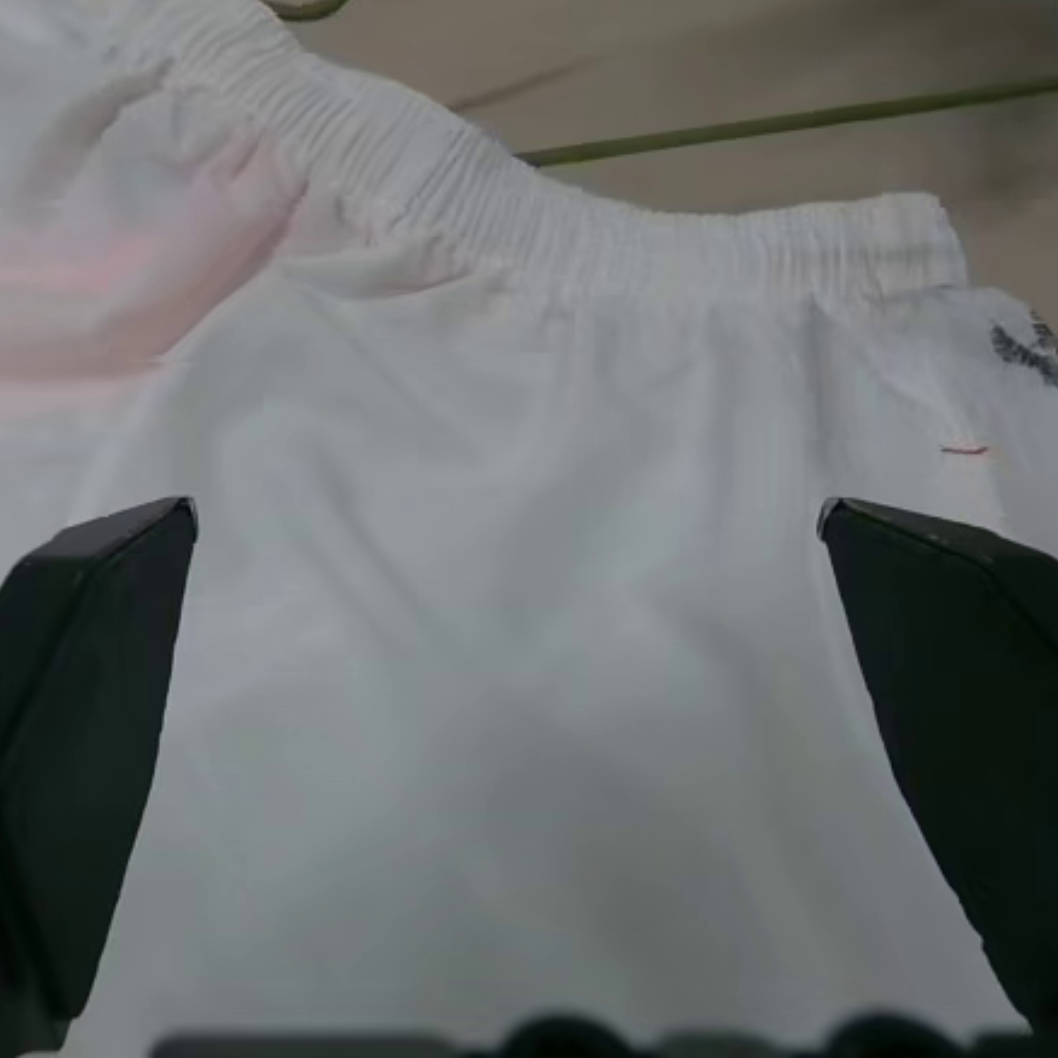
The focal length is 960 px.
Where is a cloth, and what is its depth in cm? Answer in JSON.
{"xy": [18, 259], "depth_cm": 22.9}
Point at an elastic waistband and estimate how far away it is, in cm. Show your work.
Pixel: (361, 134)
Endpoints: (111, 33), (890, 294)
Size in the image = sqrt((890 - 111)^2 + (294 - 33)^2) = 822 px
Real size: about 21.8 cm
Depth = focal length * real size / size in the image = 960 * 21.8 / 822 = 25.5 cm
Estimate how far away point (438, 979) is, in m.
0.143
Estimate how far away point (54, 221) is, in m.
0.236
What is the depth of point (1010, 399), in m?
0.193
